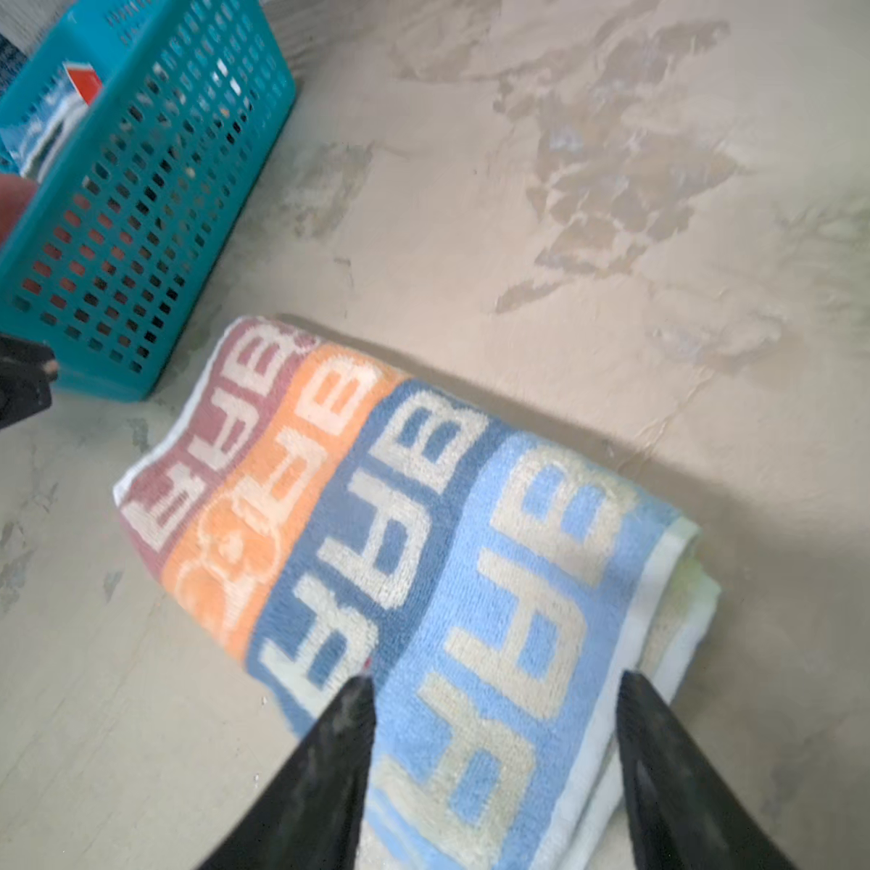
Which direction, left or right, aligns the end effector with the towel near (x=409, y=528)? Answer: left
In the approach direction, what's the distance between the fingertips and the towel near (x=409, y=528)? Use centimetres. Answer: 7.9
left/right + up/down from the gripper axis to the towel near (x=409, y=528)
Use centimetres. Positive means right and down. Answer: (-2.8, 2.0)
